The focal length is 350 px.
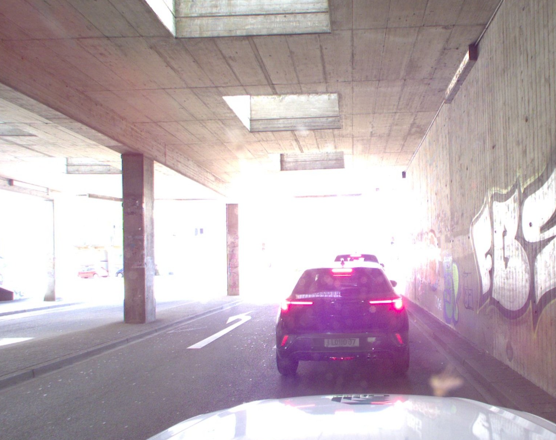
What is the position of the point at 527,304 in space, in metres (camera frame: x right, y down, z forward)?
(2.91, 0.96, 3.55)

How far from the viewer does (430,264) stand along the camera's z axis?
8811 millimetres

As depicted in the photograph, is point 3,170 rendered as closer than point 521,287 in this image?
No

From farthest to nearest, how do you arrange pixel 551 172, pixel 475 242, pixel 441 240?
pixel 441 240
pixel 475 242
pixel 551 172

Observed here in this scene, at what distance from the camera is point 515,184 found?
3958 mm

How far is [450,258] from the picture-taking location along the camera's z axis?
267 inches

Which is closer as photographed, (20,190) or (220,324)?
(220,324)

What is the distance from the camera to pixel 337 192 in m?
17.3

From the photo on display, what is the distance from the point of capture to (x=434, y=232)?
325 inches

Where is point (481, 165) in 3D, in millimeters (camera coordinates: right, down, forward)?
(3218, -868, 5145)

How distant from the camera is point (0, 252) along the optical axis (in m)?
20.1

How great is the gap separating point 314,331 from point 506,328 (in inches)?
102

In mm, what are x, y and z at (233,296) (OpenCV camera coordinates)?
(-1706, 3245, 15479)

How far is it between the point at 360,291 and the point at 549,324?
7.10 ft

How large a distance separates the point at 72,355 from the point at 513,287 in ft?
21.9

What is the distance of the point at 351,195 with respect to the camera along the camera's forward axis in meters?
17.6

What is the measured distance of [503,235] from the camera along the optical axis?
425 centimetres

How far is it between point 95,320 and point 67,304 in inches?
285

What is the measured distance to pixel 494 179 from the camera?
4.61 m

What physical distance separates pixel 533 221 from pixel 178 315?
30.3 ft

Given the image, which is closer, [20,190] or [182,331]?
[182,331]

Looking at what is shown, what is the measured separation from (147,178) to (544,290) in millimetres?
9057

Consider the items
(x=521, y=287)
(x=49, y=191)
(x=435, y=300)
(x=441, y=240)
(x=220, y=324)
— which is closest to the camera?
(x=521, y=287)
